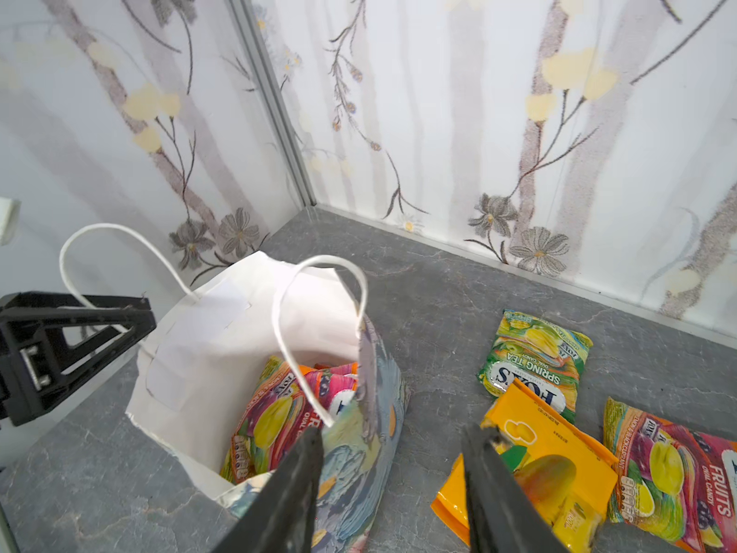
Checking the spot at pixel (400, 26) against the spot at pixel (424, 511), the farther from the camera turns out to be the spot at pixel (400, 26).
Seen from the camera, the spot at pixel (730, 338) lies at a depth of 43.9 cm.
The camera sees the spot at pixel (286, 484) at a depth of 7.7 cm.
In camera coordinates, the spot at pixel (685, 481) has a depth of 31.7 cm.
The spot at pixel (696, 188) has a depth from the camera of 37.7 cm.
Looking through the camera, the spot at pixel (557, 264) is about 56.2 cm away.
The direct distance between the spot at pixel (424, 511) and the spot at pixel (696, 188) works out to 51.9 cm.
